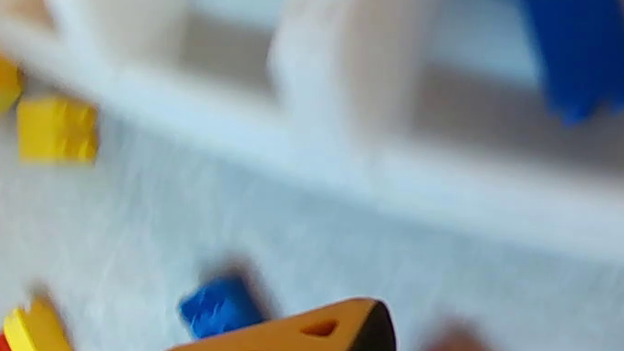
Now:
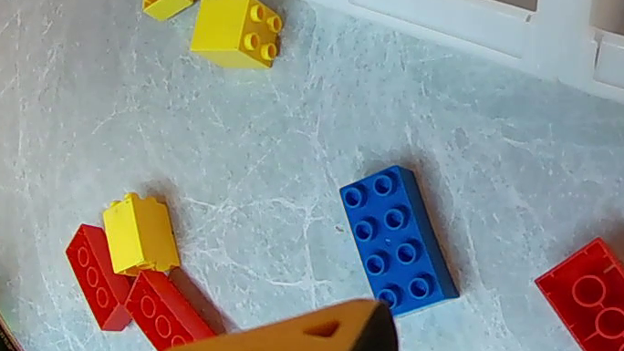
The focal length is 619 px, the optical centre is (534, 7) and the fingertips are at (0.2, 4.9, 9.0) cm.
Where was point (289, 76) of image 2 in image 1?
[112, 172]
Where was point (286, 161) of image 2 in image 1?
[131, 263]
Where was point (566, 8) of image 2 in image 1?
[322, 131]
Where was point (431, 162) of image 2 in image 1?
[256, 263]
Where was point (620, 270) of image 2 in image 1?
out of view
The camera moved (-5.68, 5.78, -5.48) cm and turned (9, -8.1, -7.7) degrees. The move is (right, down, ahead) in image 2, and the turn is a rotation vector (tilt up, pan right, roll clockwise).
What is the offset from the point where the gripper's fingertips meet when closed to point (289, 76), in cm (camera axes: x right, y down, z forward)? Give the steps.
In image 1: (112, 172)
Lens distortion: too large to triangulate
Depth by eye ≈ 31.2 cm
Right of the camera ≈ -13.2 cm
Down from the camera ≈ 3.7 cm
From the fingertips = (right, down, depth) − fingertips = (-13.2, 3.7, 31.2) − (0.2, 4.9, 9.0) = (-13.4, -1.2, 22.2) cm
Between the fingers? no
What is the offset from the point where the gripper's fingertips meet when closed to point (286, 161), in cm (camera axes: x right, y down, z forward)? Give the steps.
In image 1: (131, 263)
Lens distortion: too large to triangulate
Depth by eye ≈ 29.3 cm
Right of the camera ≈ -12.9 cm
Down from the camera ≈ 8.0 cm
From the fingertips = (right, down, depth) − fingertips = (-12.9, 8.0, 29.3) − (0.2, 4.9, 9.0) = (-13.1, 3.1, 20.3) cm
Between the fingers? no
